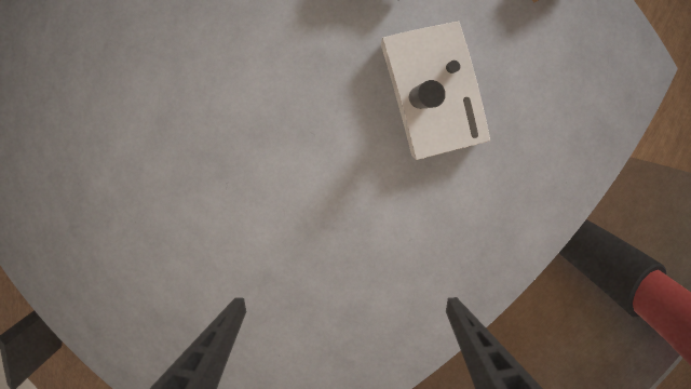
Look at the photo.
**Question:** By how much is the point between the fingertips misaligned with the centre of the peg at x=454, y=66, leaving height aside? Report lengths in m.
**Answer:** about 0.154 m

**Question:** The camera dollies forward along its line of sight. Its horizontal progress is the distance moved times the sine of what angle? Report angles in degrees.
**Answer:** about 14 deg

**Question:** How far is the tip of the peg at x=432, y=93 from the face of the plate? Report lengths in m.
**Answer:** about 0.053 m

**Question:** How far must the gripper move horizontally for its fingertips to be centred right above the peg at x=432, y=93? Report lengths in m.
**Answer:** about 0.115 m

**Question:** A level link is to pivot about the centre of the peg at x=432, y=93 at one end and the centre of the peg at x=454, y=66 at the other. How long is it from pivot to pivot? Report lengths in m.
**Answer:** about 0.040 m

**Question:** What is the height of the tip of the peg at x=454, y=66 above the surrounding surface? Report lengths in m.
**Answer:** about 0.010 m

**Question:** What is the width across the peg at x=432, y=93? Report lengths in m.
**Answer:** about 0.020 m

